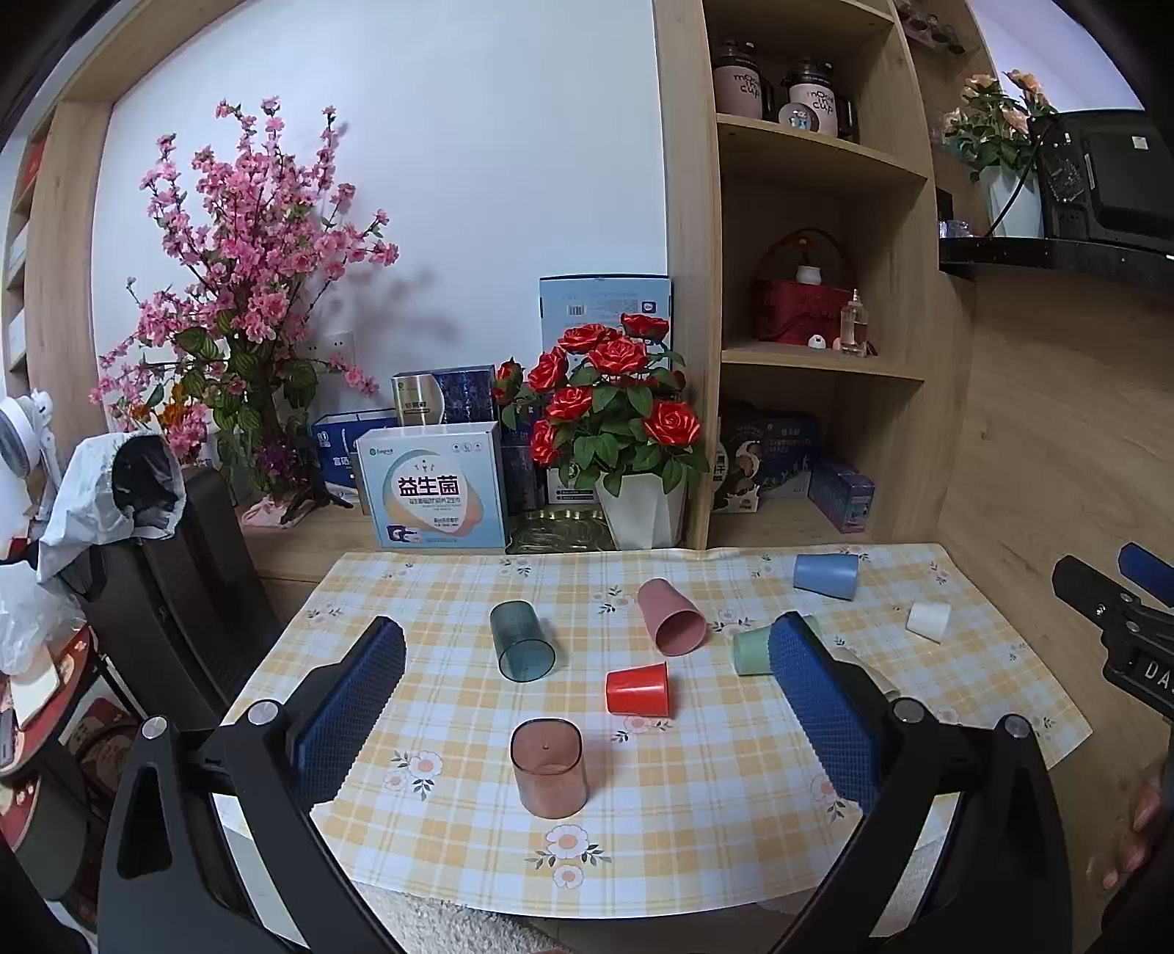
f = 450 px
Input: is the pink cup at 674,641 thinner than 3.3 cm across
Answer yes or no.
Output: no
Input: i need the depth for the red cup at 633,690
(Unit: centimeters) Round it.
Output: About 45 cm from the camera.
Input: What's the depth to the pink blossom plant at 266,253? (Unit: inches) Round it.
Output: Maybe 26 in.
